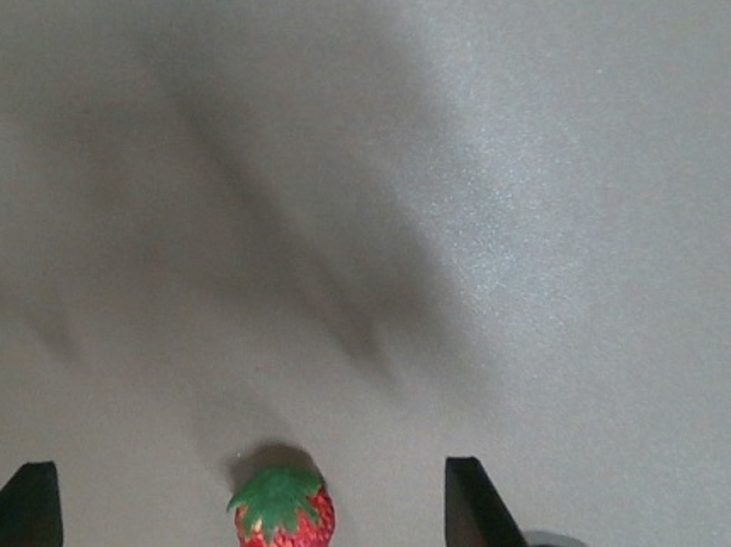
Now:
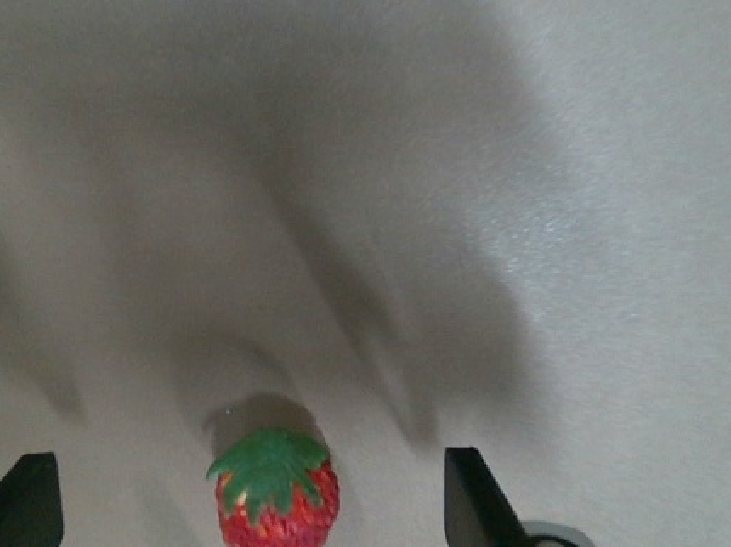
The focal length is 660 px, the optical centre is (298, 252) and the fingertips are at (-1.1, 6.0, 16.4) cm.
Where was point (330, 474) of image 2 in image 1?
[326, 498]
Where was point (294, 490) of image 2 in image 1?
[298, 515]
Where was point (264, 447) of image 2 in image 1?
[271, 482]
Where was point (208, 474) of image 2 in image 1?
[228, 507]
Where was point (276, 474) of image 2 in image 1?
[283, 503]
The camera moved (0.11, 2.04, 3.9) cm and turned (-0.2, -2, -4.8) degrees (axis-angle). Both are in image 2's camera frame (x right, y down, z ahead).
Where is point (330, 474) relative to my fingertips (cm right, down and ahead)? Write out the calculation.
Match in image 1: (326, 498)
Lens distortion: small
With the camera's turn undone = (326, 498) rotated by (0.2, 2, 4.8) degrees = (328, 498)
Parallax in y = 498 - 474 = 24 px
Pixels from centre = 498 - 252 = 246 px
Depth = (focal length * move down - pixels from centre * move ahead) / parallax = (660 * 2.04 - 246 * 3.9) / 24 = (1346.4 - 959.4) / 24 = 387 / 24 = 16.1 cm
Right of the camera = (x - centre x) * depth / focal length = (330 - 298) * 16.1 / 660 = 0.8 cm
Down from the camera = (y - centre y) * depth / focal length = (474 - 252) * 16.1 / 660 = 5.4 cm
Offset = (right, down, depth) - fingertips = (0.8, 5.4, 16.1) - (-1.1, 6.0, 16.4) = (1.9, -0.6, -0.3) cm
Is that point where the fingertips would close? yes
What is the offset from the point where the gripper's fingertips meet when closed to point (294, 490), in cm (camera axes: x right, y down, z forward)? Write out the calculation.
Match in image 1: (298, 515)
Lens distortion: small
With the camera's turn undone = (298, 515) rotated by (0.2, 2, 4.8) degrees = (299, 512)
Parallax in y = 512 - 490 = 22 px
Pixels from centre = 512 - 252 = 260 px
Depth = (focal length * move down - pixels from centre * move ahead) / parallax = (660 * 2.04 - 260 * 3.9) / 22 = (1346.4 - 1014) / 22 = 332.4 / 22 = 15.1 cm
Right of the camera = (x - centre x) * depth / focal length = (294 - 298) * 15.1 / 660 = -0.1 cm
Down from the camera = (y - centre y) * depth / focal length = (490 - 252) * 15.1 / 660 = 5.4 cm
Offset = (right, down, depth) - fingertips = (-0.1, 5.4, 15.1) - (-1.1, 6.0, 16.4) = (1.0, -0.6, -1.3) cm
Is that point where the fingertips would close? yes
